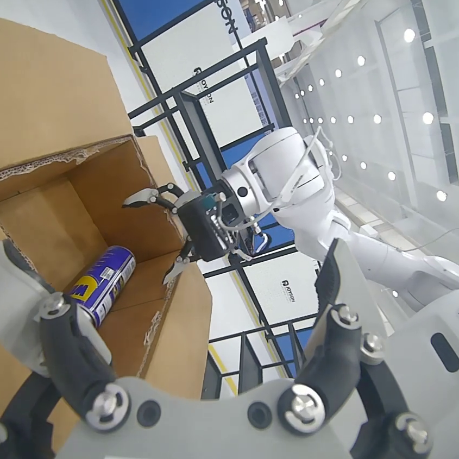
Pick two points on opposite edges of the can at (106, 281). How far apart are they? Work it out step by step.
Real size: about 6.0 cm
Edge pixels: (89, 267), (119, 293)
Apparent size = sqrt((119 - 89)^2 + (293 - 267)^2) = 40 px
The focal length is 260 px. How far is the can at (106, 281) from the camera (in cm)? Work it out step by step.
Depth = focal length * real size / apparent size = 260 * 6.0 / 40 = 39.0 cm
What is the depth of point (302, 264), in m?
3.23
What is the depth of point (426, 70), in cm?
372.7
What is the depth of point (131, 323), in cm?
35.1
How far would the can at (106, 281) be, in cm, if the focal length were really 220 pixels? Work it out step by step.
Depth = focal length * real size / apparent size = 220 * 6.0 / 40 = 33.0 cm
